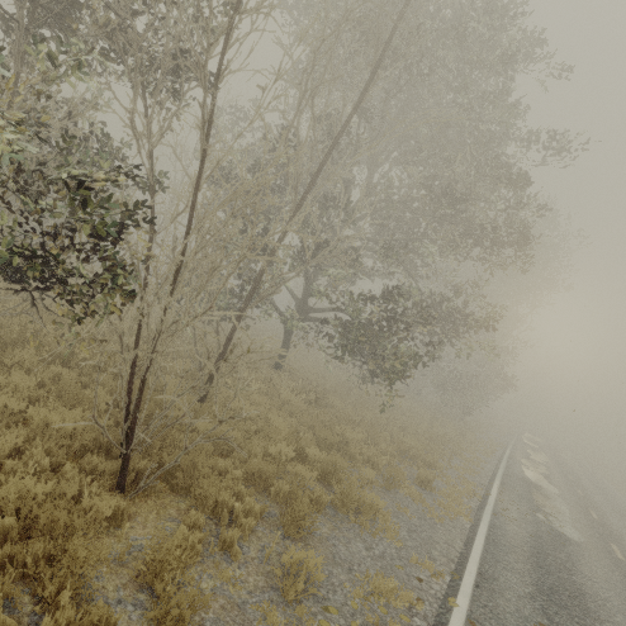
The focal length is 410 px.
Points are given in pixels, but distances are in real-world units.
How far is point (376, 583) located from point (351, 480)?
2.03m

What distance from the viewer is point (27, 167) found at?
23.2 ft

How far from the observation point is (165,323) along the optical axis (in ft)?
14.7

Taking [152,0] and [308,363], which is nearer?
[152,0]

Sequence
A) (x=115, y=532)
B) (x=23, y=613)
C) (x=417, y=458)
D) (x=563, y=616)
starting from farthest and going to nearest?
(x=417, y=458) > (x=563, y=616) > (x=115, y=532) > (x=23, y=613)

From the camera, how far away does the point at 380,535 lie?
24.4 ft

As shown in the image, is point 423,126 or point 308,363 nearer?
point 423,126

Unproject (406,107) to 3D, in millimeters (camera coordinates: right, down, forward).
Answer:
(3431, -7696, 15938)

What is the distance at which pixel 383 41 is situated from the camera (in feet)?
44.2

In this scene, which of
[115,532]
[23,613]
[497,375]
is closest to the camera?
[23,613]

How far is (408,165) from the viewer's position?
53.4 feet

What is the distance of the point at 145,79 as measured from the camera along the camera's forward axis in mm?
6545

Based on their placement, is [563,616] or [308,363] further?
[308,363]

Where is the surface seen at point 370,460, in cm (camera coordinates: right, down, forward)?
(157, 415, 1127)

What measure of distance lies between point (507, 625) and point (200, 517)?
4875 mm

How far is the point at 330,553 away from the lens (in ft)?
20.0

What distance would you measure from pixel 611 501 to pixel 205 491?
27.5m

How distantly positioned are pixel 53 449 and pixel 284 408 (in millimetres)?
7780

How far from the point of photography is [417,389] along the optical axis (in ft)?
101

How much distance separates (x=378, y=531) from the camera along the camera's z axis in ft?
24.3

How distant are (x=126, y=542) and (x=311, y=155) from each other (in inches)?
378

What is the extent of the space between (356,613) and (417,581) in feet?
6.21
